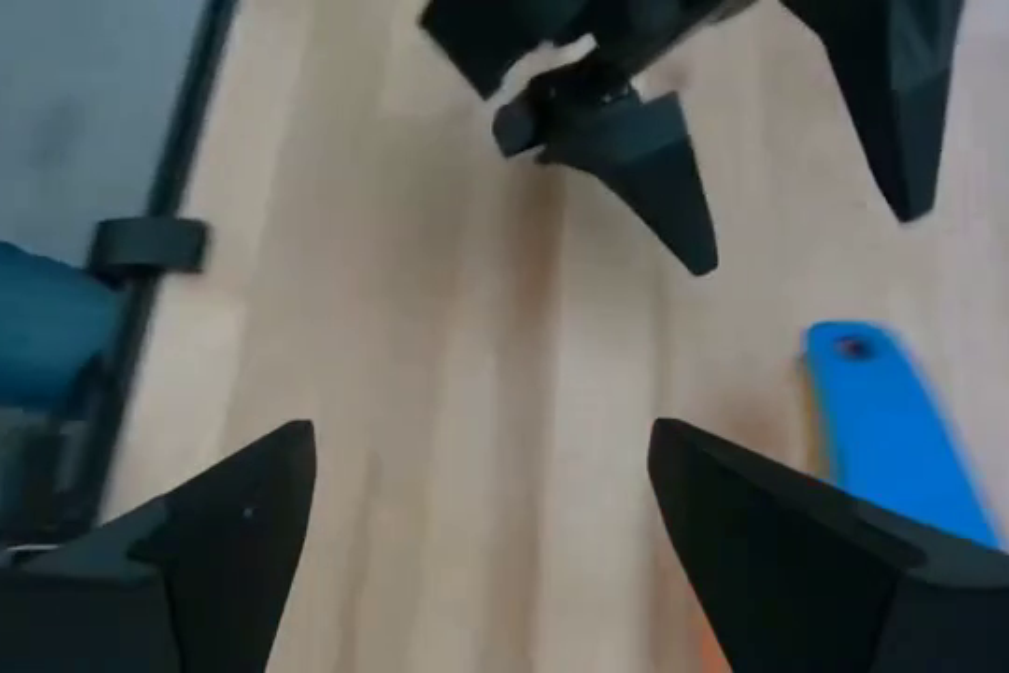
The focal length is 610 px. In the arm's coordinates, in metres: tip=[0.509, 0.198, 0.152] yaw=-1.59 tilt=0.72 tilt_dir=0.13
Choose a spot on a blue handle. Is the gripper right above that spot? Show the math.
Blue handle: at (892, 434)
Where the gripper would land: (493, 508)
Gap right in the picture ~ 0.114 m
Gap up in the picture ~ 0.013 m
Picture right, in the arm's axes = (cos(yaw), sin(yaw)) = (cos(-1.59), sin(-1.59)) = (-0.019, -1.000)
Picture up, in the arm's axes = (-sin(yaw), cos(yaw)) = (1.000, -0.019)
Move = gap right * picture right + gap up * picture up = 0.114 * (-0.019, -1.000) + 0.013 * (1.000, -0.019) = (0.011, -0.114) m
Goal = tip + move = (0.509, 0.198) + (0.011, -0.114) = (0.520, 0.084) m
Length of the move = sqrt(0.011**2 + (-0.114)**2) = 0.115 m
Lined up (within 0.02 m)? 0.115 >= 0.02, so no
